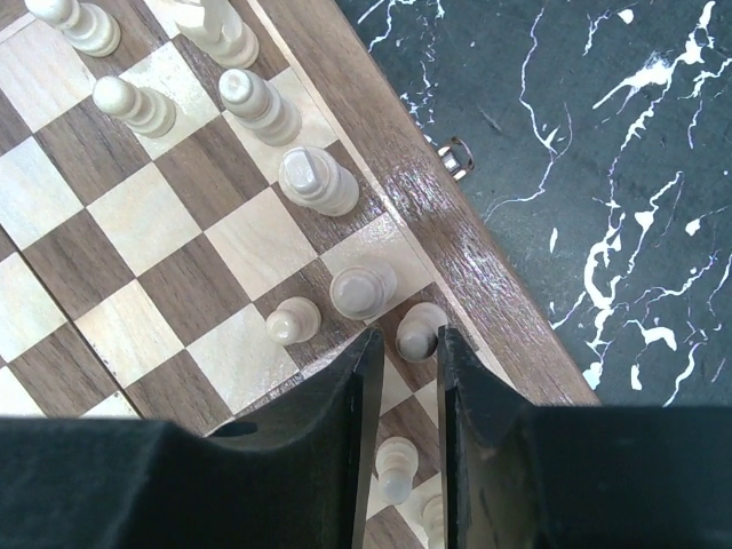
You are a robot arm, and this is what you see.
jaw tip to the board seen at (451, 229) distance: 0.049 m
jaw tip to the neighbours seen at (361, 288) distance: 0.025 m
